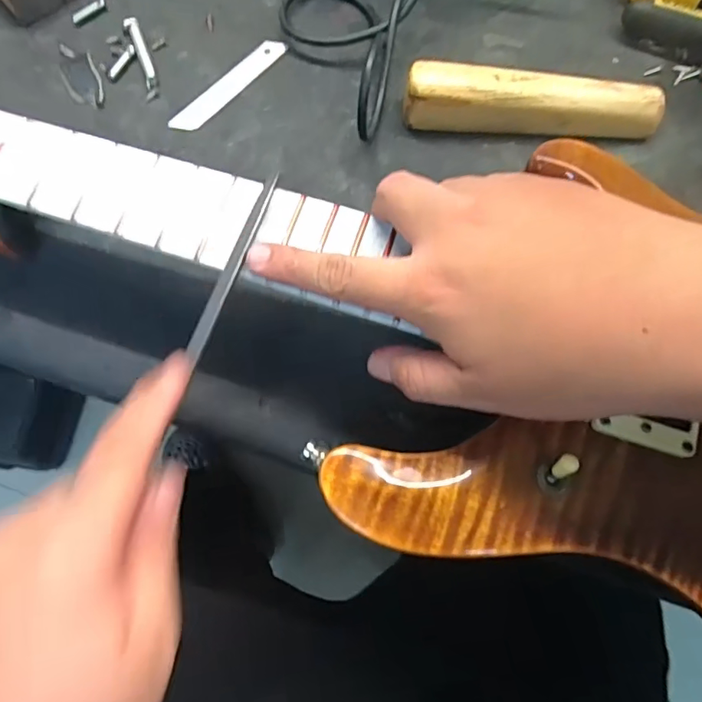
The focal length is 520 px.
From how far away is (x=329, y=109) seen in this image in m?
0.377

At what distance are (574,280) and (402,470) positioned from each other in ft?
0.381

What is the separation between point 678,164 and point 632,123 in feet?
0.164

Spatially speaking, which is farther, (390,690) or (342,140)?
(390,690)

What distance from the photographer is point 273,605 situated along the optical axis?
53.1 cm

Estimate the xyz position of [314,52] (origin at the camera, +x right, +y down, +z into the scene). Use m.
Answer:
(-0.027, -0.220, 0.387)

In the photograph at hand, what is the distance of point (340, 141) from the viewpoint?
367mm

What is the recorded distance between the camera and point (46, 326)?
0.325 metres

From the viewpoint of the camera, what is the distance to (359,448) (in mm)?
253

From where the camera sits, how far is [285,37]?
0.390 m

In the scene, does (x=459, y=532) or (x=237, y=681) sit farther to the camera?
(x=237, y=681)

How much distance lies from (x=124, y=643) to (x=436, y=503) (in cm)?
13.5

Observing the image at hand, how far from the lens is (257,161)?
1.187ft

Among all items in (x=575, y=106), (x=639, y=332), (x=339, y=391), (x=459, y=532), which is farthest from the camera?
(x=575, y=106)

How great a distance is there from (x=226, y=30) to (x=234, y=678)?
1.858 feet

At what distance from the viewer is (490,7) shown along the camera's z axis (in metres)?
0.399

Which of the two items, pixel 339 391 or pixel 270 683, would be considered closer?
pixel 339 391

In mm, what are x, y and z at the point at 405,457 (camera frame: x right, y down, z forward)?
(26, 51, 252)

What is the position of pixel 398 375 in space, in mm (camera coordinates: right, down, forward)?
(22, 11, 242)

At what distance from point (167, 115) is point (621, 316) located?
333 mm

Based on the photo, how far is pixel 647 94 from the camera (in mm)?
340

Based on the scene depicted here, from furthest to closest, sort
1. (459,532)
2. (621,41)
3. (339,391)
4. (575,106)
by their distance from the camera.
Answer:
(621,41), (575,106), (339,391), (459,532)

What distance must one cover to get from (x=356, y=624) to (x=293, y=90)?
0.491m
